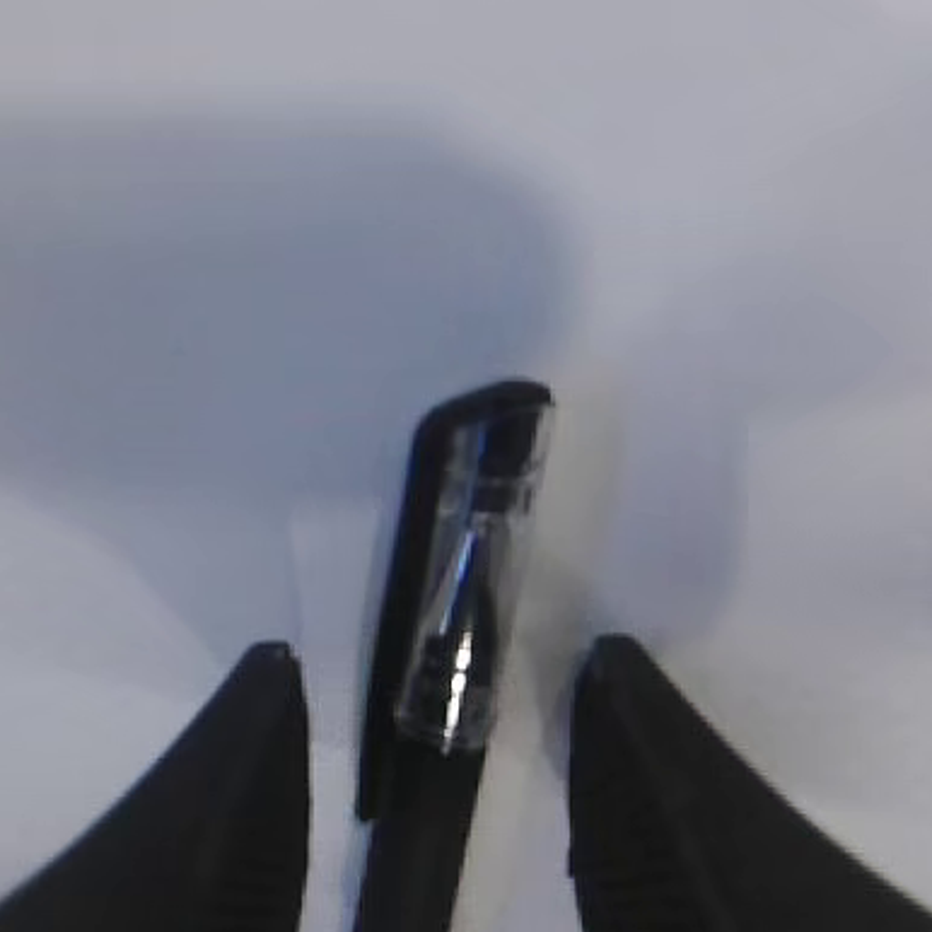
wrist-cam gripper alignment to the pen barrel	left by 1 millimetre / down by 11 millimetres
